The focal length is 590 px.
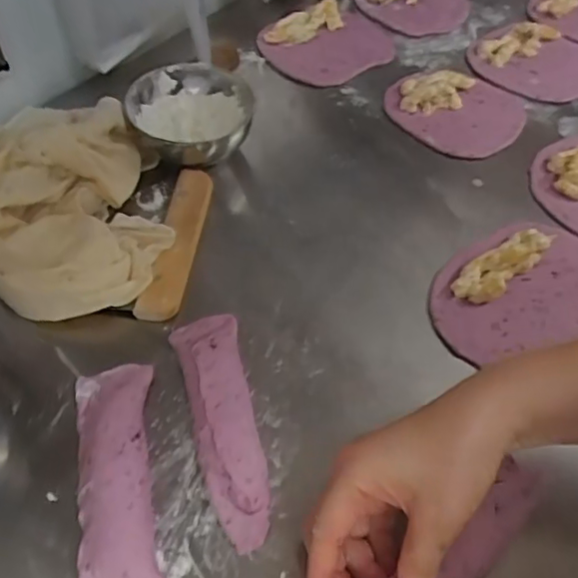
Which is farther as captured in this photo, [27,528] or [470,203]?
[470,203]

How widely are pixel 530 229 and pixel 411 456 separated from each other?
0.944ft

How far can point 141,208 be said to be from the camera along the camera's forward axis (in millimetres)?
495

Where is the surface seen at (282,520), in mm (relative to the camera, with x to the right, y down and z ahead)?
(-4, 141, 363)

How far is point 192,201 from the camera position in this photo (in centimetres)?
49.4

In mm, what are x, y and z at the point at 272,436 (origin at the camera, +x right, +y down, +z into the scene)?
(-11, 98, 393)

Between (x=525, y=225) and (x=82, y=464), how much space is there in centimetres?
40.0

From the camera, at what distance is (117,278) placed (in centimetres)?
42.1

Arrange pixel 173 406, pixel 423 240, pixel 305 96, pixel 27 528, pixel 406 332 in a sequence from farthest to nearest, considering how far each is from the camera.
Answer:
pixel 305 96 > pixel 423 240 > pixel 406 332 > pixel 173 406 > pixel 27 528

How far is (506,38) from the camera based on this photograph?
667mm

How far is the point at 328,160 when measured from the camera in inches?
21.65

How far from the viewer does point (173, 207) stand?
0.49 m

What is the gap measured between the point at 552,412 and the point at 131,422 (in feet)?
0.79

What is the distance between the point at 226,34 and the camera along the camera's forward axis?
68.6cm

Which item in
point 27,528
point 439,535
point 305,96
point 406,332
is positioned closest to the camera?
point 439,535

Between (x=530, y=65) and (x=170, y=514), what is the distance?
1.977 ft

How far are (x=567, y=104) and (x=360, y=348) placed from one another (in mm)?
395

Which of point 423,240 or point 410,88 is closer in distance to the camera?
point 423,240

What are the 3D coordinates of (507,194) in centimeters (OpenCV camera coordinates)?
(20.2, -8.8, 54.9)

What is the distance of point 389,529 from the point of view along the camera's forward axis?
34.0cm

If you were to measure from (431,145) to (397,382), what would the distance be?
26.5cm

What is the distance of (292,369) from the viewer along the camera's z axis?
0.43 meters
